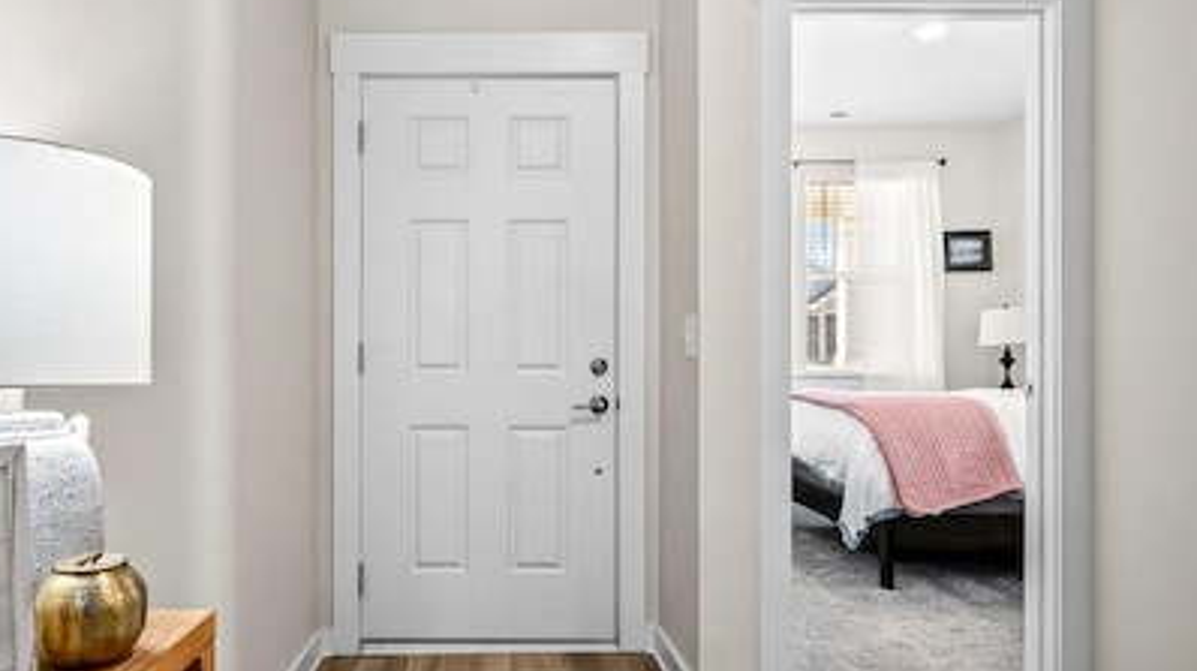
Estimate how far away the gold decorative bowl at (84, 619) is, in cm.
95.5
